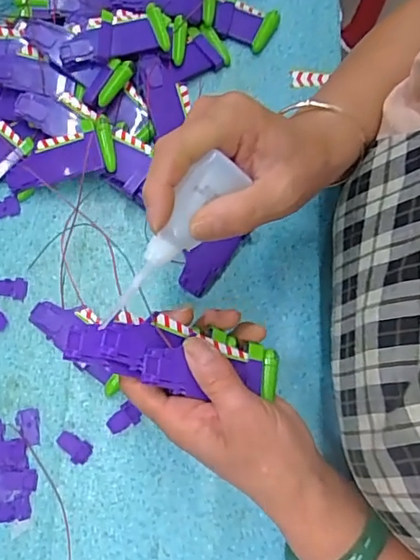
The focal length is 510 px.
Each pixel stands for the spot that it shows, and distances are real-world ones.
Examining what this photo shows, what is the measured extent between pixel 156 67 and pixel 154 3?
0.193ft

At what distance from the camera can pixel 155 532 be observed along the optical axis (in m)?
0.360

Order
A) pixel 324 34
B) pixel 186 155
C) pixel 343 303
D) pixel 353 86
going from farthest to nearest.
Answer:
pixel 324 34, pixel 353 86, pixel 343 303, pixel 186 155

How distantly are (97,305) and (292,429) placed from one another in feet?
0.575

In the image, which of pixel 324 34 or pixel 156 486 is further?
pixel 324 34

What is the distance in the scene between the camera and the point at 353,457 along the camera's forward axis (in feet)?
0.986

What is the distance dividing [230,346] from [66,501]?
6.61 inches

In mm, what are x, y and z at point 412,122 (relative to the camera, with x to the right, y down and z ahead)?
(108, -87, 312)

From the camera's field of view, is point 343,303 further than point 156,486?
No

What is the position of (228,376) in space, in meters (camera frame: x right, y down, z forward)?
(0.008, 0.056, 0.298)

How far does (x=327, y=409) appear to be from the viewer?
15.81 inches

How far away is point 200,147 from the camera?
253 mm

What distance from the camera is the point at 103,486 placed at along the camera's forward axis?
0.362 meters

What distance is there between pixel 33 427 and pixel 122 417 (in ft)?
0.219

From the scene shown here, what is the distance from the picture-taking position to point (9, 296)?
38.5cm

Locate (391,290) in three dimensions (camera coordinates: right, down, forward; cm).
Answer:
(8.9, 0.6, 28.2)

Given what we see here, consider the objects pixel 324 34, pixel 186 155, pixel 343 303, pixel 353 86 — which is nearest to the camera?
pixel 186 155

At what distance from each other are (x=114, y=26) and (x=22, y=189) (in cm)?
15.6

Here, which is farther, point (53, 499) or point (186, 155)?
point (53, 499)

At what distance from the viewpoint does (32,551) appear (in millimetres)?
341

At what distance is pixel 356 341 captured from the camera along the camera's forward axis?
0.298 metres

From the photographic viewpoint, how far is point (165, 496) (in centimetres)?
36.7

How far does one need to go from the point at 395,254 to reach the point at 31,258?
26.2 cm
